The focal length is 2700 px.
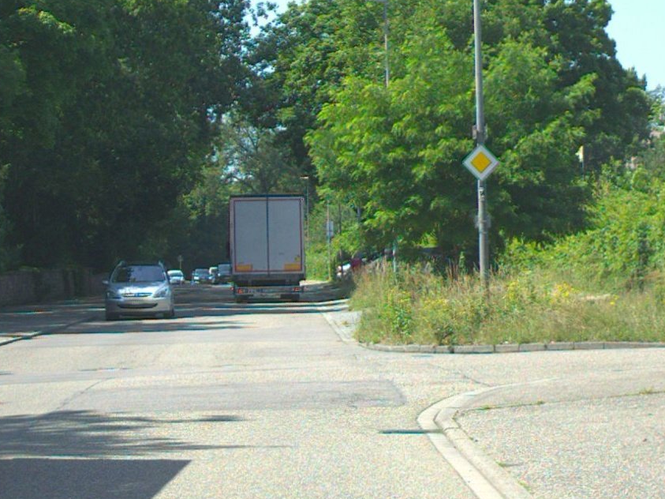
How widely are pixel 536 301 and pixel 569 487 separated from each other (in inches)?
951

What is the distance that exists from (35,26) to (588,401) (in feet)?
172

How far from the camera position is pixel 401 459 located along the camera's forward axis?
19055 mm

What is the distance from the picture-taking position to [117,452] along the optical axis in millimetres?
19491

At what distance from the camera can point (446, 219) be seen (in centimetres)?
5989

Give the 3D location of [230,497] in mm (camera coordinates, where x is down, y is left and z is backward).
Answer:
(1472, 607, -16099)

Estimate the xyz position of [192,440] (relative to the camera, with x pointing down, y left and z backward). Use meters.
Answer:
(1.47, 1.09, -20.97)

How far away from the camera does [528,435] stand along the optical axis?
69.0 ft

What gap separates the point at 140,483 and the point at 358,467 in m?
1.80

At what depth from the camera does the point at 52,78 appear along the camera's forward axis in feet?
241

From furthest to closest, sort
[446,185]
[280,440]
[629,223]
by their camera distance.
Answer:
[629,223] > [446,185] > [280,440]

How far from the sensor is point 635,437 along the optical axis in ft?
64.8

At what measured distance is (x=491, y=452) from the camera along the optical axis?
19511 millimetres

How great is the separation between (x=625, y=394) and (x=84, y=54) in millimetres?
54923

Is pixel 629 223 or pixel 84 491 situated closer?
pixel 84 491

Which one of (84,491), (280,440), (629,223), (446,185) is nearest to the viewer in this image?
(84,491)

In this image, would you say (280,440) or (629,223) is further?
(629,223)

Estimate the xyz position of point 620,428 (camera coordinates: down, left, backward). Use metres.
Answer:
(1.36, -2.21, -20.77)

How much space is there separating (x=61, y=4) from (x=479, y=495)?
5978 centimetres

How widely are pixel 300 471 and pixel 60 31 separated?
59430 mm

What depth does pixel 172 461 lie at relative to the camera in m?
18.8

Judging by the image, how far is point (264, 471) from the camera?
1798 cm

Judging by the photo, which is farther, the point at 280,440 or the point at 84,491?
the point at 280,440
